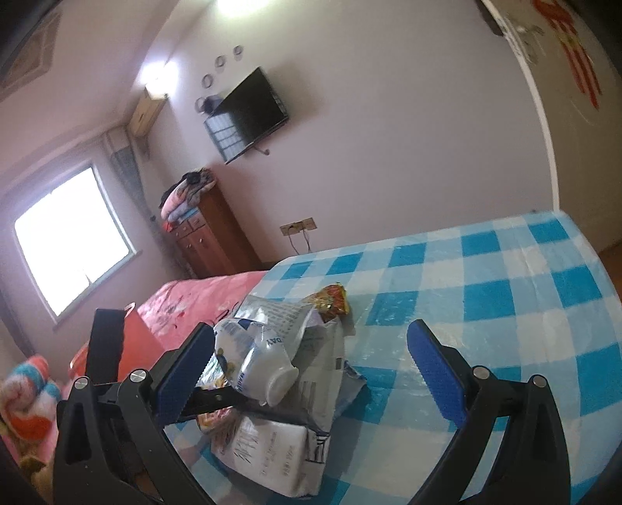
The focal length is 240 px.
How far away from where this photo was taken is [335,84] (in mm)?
1085

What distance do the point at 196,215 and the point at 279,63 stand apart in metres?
1.447

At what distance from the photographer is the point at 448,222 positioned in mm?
1242

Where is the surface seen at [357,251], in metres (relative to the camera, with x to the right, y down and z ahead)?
(0.081, -0.011, 0.436)

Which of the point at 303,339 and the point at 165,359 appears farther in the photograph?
the point at 303,339

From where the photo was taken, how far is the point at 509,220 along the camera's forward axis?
27.5 cm

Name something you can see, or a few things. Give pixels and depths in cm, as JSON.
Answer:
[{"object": "bottle", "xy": [264, 365], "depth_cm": 16.0}, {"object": "red-gold wrapper", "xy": [331, 299], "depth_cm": 29.3}]

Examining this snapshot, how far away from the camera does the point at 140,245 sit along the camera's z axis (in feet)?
7.666

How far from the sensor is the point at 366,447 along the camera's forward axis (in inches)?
5.57

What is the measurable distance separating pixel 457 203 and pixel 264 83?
1341mm

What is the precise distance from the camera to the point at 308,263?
0.489 meters

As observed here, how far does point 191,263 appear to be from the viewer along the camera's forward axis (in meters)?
2.578

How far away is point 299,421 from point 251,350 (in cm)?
6.9

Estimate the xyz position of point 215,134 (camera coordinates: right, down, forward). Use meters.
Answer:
(-0.766, -0.964, 1.595)

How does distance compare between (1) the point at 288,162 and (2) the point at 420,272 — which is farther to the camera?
(1) the point at 288,162

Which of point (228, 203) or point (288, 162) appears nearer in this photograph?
point (288, 162)

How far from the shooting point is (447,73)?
0.765m

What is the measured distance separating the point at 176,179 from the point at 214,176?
2.554 feet
